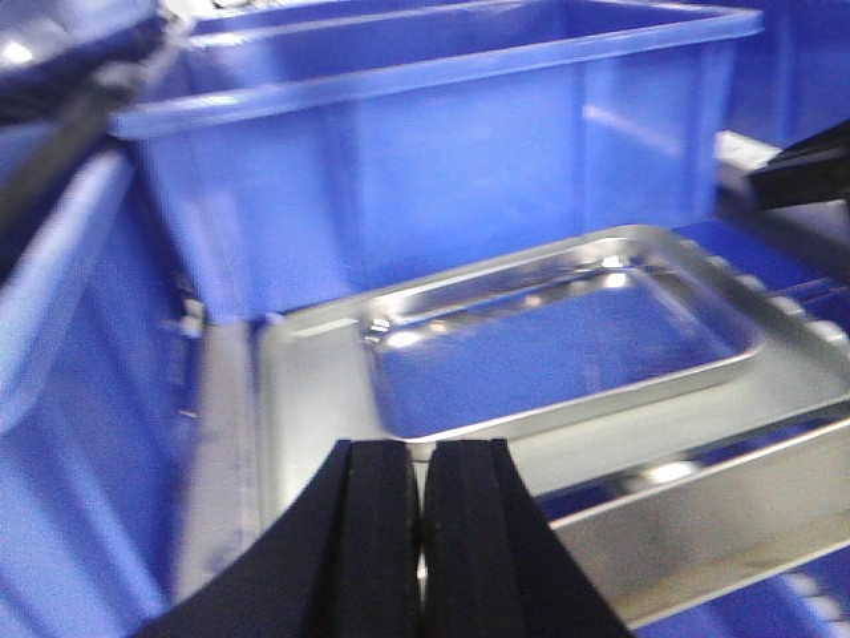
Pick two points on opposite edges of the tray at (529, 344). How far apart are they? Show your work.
Physical size: about 22.8 cm
Edge pixels: (371, 385), (718, 296)
Size in pixels = sqrt((718 - 371)^2 + (385 - 296)^2) = 358 px
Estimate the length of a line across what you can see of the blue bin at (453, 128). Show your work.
Physical size: about 43.4 cm
Edge pixels: (154, 194), (729, 69)
Size in pixels = sqrt((729 - 154)^2 + (194 - 69)^2) = 588 px
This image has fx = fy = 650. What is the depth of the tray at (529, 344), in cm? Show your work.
Distance from the camera = focal length * physical size / size in pixels = 650 * 22.8 / 358 = 41.4 cm
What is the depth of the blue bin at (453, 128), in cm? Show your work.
Distance from the camera = focal length * physical size / size in pixels = 650 * 43.4 / 588 = 48.0 cm
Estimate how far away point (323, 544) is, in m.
0.083
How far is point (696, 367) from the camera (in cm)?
35.7
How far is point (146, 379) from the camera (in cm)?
38.5
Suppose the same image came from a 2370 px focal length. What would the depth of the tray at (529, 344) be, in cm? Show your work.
Distance from the camera = focal length * physical size / size in pixels = 2370 * 22.8 / 358 = 150.9 cm
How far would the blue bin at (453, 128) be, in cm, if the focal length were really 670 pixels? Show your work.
Distance from the camera = focal length * physical size / size in pixels = 670 * 43.4 / 588 = 49.5 cm
